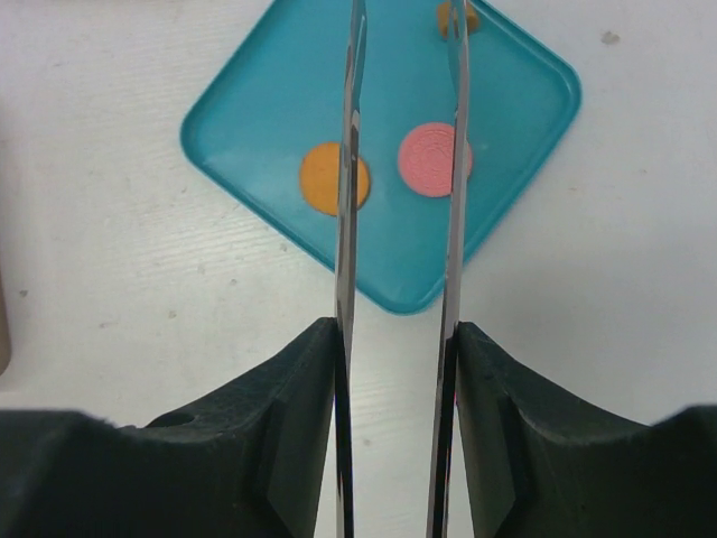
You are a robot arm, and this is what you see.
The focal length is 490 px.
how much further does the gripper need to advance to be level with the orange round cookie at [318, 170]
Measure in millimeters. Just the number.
149
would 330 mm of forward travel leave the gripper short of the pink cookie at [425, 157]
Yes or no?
no
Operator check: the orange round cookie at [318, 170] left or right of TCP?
left
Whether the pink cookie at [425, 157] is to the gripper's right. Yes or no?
yes
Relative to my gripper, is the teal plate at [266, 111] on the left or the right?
left
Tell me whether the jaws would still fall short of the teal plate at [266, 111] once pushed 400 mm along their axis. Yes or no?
no
